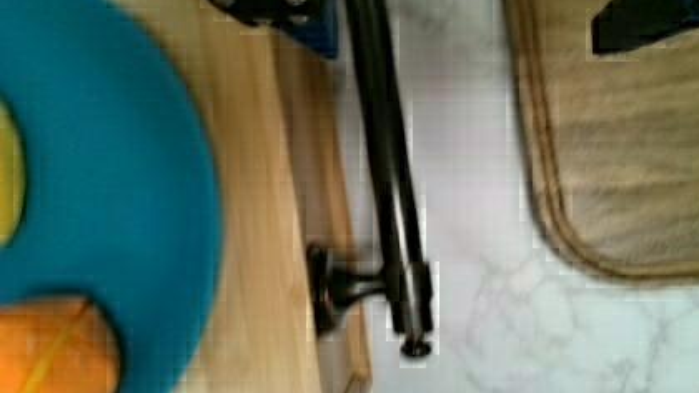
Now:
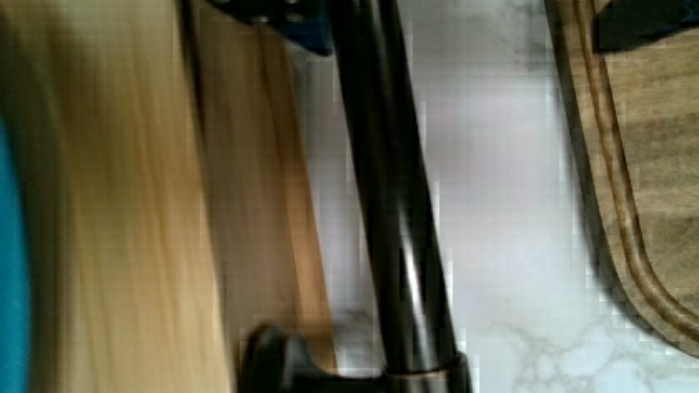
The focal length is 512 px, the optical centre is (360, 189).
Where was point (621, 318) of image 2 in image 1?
[550, 254]
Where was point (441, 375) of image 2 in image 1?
[411, 265]
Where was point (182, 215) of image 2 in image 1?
[282, 180]
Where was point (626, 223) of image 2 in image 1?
[553, 191]
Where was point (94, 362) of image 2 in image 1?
[241, 248]
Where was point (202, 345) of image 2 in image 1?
[292, 241]
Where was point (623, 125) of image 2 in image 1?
[554, 125]
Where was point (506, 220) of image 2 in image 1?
[476, 187]
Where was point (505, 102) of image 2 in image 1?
[478, 106]
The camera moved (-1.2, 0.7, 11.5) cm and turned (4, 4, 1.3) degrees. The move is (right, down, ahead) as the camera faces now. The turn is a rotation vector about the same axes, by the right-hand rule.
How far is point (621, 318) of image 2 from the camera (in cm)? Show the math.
Same point in image 1: (550, 254)
Lens distortion: small
Corrected for the turn = (550, 254) rotated by (-4, -4, -1.3) degrees = (514, 285)
Shift in x = 514 - 621 = -107 px
Pixels from centre = 514 - 360 = 154 px
Depth = (focal length * move right - pixels from centre * move ahead) / shift = (512 * (-1.2) - 154 * 11.5) / (-107) = (-614.4 - 1771) / (-107) = -2385.4 / (-107) = 22.3 cm
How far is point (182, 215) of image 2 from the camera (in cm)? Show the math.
Same point in image 1: (282, 180)
Lens distortion: small
Corrected for the turn = (282, 180) rotated by (-4, -4, -1.3) degrees = (245, 218)
Shift in x = 245 - 182 = 63 px
Pixels from centre = 245 - 360 = -115 px
Depth = (focal length * move right - pixels from centre * move ahead) / shift = (512 * (-1.2) - (-115) * 11.5) / 63 = (-614.4 - (-1322.5)) / 63 = 708.1 / 63 = 11.2 cm
